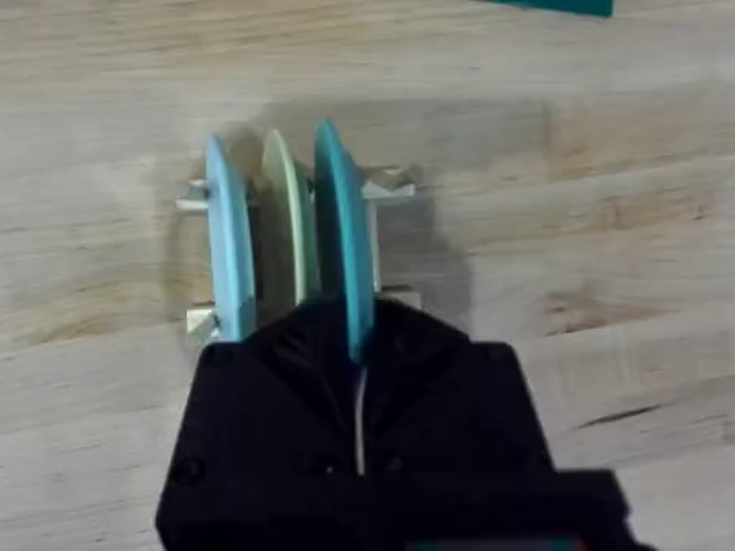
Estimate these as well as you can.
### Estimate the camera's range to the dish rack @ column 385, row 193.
30.4 cm

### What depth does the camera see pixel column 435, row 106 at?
31.6 cm

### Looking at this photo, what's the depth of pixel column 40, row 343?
29.7 cm

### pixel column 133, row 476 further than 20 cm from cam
Yes

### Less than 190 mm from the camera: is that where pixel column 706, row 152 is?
No

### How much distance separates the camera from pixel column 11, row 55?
28.1 cm

